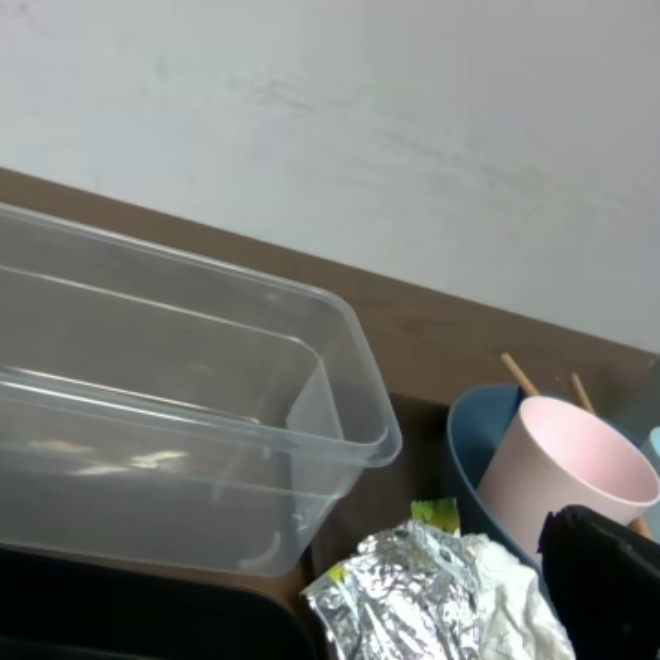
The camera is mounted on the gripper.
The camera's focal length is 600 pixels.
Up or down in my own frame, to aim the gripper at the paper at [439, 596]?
Down
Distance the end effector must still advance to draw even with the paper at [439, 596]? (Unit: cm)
11 cm
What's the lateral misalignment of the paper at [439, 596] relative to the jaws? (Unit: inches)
Right: 3 in
